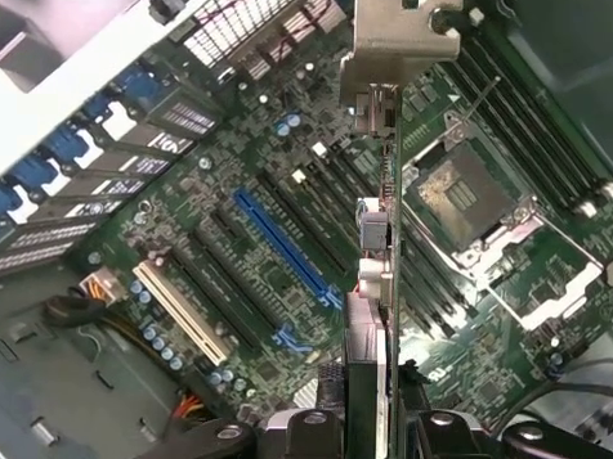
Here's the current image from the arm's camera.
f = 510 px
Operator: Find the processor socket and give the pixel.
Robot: (470, 198)
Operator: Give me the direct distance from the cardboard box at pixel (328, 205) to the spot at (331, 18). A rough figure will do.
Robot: I can't find the cardboard box in this picture.
